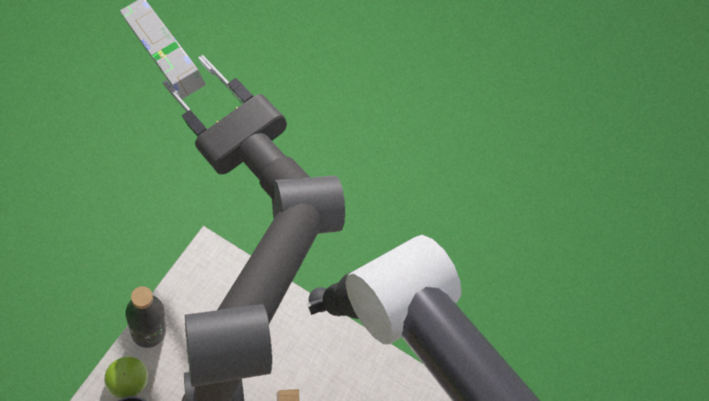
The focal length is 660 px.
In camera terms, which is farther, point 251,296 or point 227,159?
point 227,159

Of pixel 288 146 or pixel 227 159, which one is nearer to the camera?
pixel 227 159

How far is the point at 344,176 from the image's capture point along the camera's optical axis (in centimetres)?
243.7

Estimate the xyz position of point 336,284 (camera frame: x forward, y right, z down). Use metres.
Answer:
(0.932, -0.025, 0.119)

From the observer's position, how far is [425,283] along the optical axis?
763 mm

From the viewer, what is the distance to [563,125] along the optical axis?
9.125ft

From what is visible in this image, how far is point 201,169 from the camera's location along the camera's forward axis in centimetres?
231.5

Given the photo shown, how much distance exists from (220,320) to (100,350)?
151.2 centimetres

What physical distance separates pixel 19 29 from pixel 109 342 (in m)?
1.193

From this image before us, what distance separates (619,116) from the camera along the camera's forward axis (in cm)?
287.8

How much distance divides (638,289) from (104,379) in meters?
2.085

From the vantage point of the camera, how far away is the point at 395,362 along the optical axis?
127.0cm

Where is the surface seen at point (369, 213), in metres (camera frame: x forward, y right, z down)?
(2.400, 0.056, 0.047)

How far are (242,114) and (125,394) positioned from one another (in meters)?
0.521

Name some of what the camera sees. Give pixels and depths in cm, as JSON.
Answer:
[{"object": "box", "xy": [163, 48], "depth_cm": 100.3}]

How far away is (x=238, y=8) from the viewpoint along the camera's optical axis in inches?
103.58

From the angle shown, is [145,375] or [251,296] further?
[145,375]

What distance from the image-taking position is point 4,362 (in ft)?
6.314
